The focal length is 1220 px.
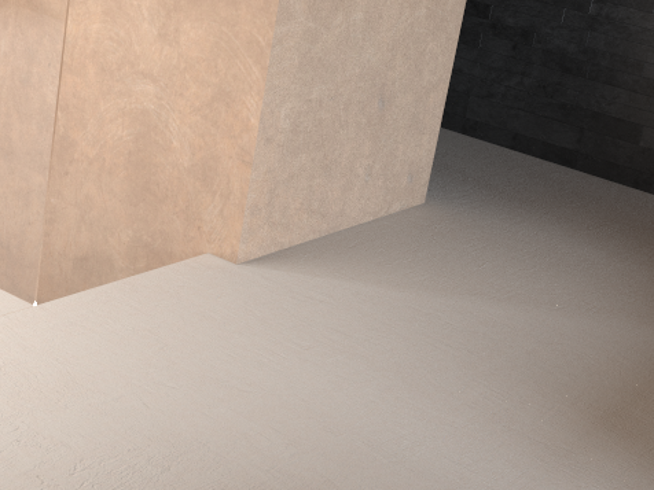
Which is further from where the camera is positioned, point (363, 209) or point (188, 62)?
point (363, 209)

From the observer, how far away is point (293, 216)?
477 cm

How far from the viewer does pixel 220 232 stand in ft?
15.0

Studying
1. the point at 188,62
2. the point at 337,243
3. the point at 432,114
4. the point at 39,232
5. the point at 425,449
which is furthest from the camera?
the point at 432,114

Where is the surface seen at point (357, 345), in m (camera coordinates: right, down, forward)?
(0.10, 0.33, 4.06)

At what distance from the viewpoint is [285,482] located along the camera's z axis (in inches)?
125

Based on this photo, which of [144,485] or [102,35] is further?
[102,35]

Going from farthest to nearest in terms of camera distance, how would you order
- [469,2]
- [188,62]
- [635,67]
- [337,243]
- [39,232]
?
[469,2] > [635,67] > [337,243] > [188,62] > [39,232]

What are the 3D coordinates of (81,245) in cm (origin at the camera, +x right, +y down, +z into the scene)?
(-99, 0, 499)

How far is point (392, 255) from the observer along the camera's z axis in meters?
4.93

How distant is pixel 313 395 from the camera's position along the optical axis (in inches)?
144

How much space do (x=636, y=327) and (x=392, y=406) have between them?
4.58 feet

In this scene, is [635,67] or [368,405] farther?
[635,67]

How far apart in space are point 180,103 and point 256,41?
16.9 inches

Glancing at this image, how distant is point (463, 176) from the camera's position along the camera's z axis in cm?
626

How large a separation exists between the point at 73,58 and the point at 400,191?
155cm

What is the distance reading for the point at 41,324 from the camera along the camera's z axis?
3.81m

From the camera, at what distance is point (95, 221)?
492 cm

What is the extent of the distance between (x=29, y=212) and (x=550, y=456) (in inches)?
67.9

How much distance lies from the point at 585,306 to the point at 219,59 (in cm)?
172

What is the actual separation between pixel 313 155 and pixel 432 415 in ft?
4.70

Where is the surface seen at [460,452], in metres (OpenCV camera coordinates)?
(0.38, 0.59, 3.48)

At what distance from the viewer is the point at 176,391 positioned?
3.54 m
